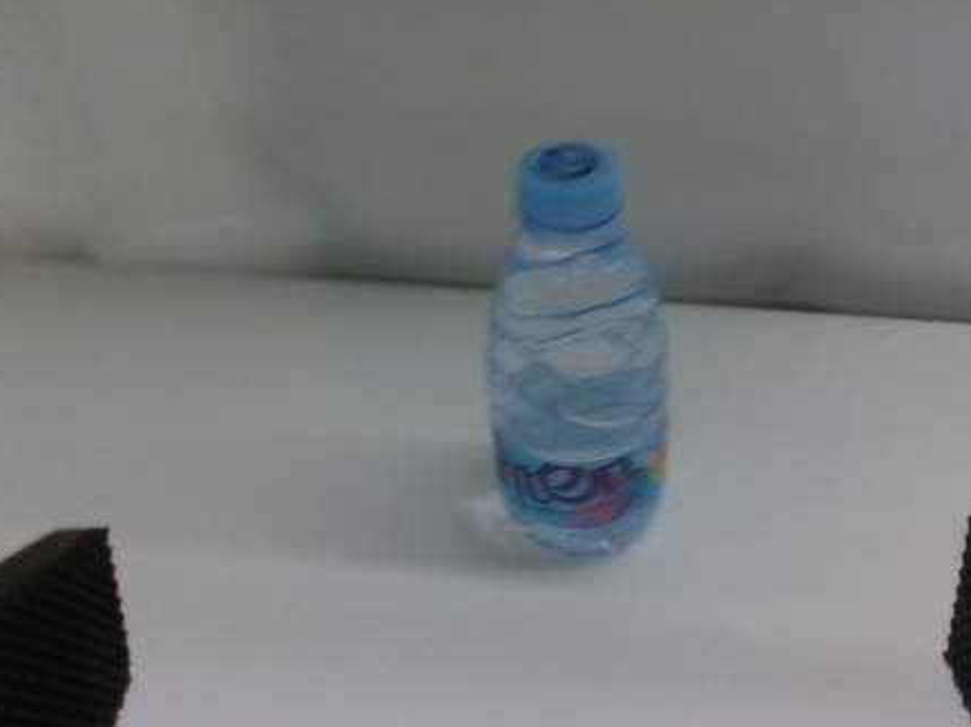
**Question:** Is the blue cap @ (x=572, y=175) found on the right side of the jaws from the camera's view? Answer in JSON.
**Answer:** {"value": true}

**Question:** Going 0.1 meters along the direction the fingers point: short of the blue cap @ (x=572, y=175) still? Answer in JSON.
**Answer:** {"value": true}

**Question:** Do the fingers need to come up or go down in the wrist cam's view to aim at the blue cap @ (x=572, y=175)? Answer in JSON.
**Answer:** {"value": "up"}

